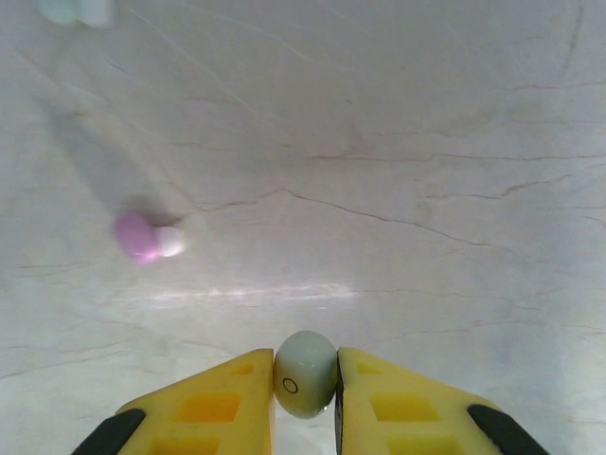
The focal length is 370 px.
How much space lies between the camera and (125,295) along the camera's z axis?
0.546 ft

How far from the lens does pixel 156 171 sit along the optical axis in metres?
0.148

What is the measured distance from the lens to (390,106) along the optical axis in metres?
0.141

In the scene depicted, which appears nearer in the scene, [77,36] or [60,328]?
[77,36]

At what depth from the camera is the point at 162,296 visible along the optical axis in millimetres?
167

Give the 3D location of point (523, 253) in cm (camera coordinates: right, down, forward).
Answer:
(9.7, 1.1, 16.0)

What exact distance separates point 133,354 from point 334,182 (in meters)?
0.125

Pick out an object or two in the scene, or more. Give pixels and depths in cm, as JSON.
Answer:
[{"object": "pink earbud", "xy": [144, 237], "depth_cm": 14.5}, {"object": "pale green earbud", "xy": [305, 372], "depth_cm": 8.3}]

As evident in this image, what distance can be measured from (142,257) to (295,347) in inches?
3.43

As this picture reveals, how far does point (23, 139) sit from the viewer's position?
0.144 metres

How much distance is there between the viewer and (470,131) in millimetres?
144

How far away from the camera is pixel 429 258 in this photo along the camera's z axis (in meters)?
0.161

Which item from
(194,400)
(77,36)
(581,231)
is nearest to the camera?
(194,400)

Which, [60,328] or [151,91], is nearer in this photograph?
[151,91]

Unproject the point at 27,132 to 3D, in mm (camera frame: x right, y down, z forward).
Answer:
(-105, -38, 143)

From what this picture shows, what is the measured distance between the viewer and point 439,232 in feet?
0.515

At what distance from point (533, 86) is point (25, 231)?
8.37 inches

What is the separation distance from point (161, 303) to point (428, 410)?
133mm
